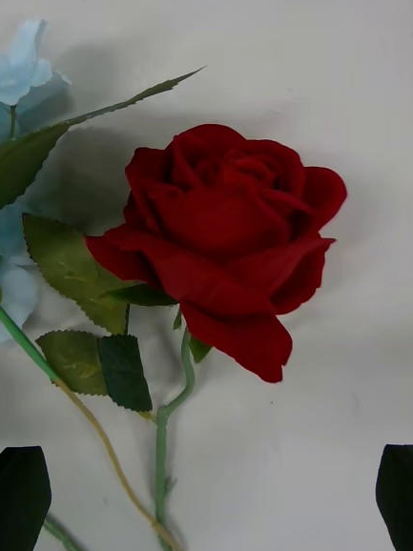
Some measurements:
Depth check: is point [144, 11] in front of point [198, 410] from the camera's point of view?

yes

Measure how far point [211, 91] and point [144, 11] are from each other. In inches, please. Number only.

1.6

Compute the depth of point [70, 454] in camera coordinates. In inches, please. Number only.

8.7

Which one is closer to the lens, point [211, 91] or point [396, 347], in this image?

point [211, 91]

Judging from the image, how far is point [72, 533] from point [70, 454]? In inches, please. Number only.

2.6

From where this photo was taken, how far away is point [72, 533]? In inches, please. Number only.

9.5

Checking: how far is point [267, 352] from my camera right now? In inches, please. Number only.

5.4

